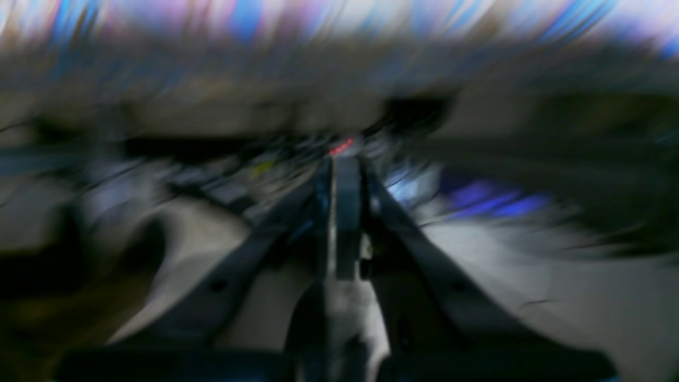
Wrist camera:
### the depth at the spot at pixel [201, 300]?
0.059 m.

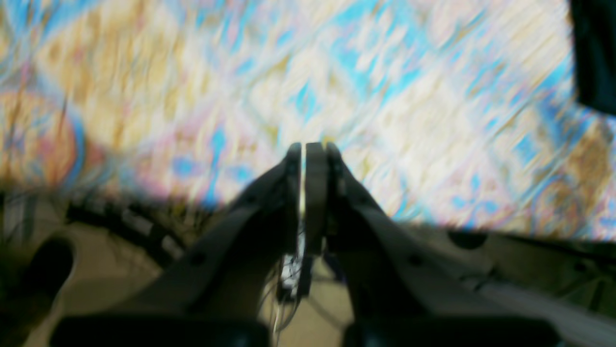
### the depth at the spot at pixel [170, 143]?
0.186 m.

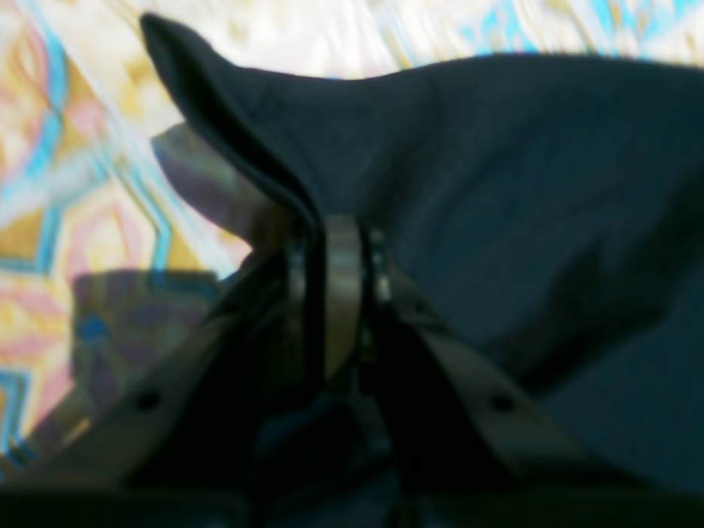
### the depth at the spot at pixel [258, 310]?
0.088 m.

